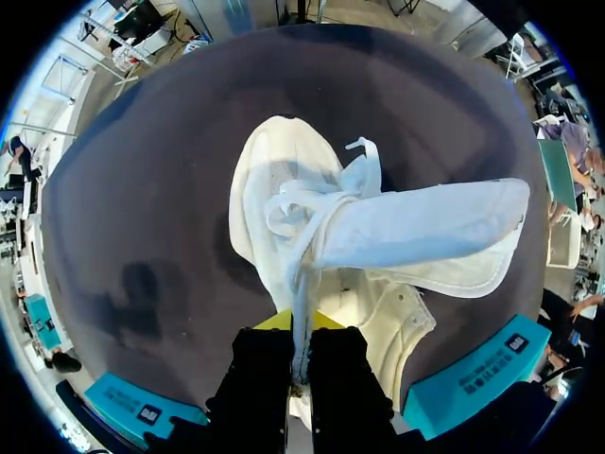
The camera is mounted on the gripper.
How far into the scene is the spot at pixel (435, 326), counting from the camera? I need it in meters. About 0.230 m
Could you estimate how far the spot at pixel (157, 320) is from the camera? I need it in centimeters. About 22.8 cm
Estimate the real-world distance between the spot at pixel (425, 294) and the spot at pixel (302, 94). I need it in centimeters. About 30.7 cm
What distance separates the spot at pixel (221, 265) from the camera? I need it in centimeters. About 22.1 cm
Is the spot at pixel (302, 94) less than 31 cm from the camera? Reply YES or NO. YES
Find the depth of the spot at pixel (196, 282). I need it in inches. About 8.8 in
